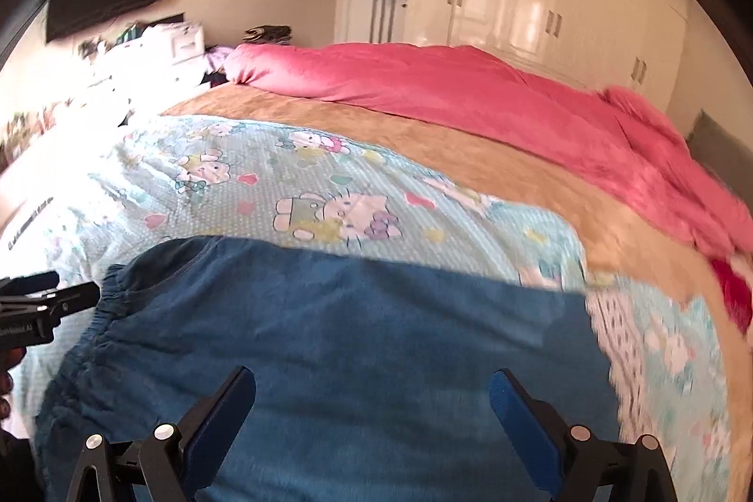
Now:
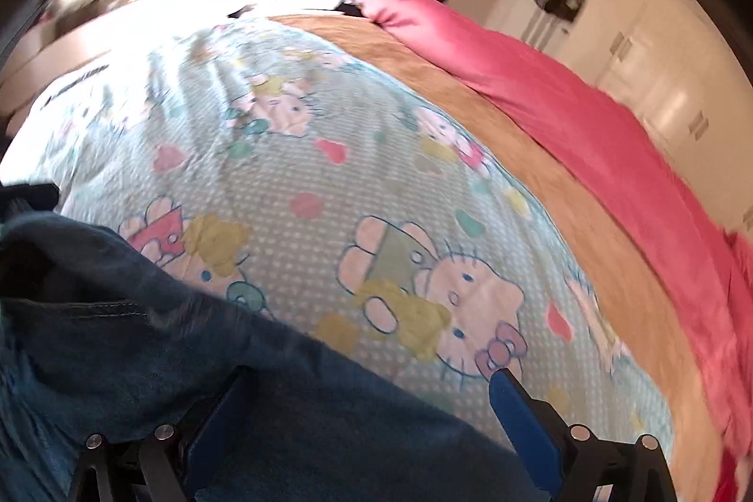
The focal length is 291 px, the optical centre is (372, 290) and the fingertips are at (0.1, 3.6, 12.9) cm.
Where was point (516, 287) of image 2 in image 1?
[380, 195]
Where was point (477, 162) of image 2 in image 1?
[338, 147]
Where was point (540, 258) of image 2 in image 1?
[394, 176]
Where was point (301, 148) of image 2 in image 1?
[230, 185]
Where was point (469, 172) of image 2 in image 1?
[334, 155]
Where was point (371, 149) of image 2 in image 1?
[269, 169]
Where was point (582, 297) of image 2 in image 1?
[437, 184]
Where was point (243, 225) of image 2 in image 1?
[217, 230]
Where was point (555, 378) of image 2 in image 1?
[428, 226]
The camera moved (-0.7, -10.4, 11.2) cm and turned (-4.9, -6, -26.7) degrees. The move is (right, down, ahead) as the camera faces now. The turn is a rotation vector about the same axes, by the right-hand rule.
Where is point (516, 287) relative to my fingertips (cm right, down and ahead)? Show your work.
Match in image 1: (380, 195)
Lens distortion: small
With the camera's turn undone = (380, 195) rotated by (4.9, 6, 26.7) degrees = (460, 187)
Shift in y = 187 − 287 = -100 px
Pixels from centre = 187 − 290 = -103 px
Depth = (focal length × move down − pixels from centre × move ahead) ÷ shift = (291 × (-10.4) − (-103) × 11.2) ÷ (-100) = (-3026.4 − (-1153.6)) ÷ (-100) = -1872.8 ÷ (-100) = 18.7 cm
Right of the camera ≈ 10.1 cm
Down from the camera ≈ -0.2 cm
Offset = (right, down, depth) − fingertips = (10.1, -0.2, 18.7) − (0.1, 3.6, 12.9) = (10.0, -3.8, 5.8) cm
Between the fingers? no
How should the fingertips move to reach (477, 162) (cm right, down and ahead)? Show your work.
Match in image 1: (338, 147)
Lens distortion: too large to triangulate
Estimated depth ≈ 24.7 cm
Right of the camera ≈ 10.1 cm
Down from the camera ≈ -12.2 cm
Offset = (right, down, depth) − fingertips = (10.1, -12.2, 24.7) − (0.1, 3.6, 12.9) = (10.0, -15.8, 11.8) cm
Between the fingers? no
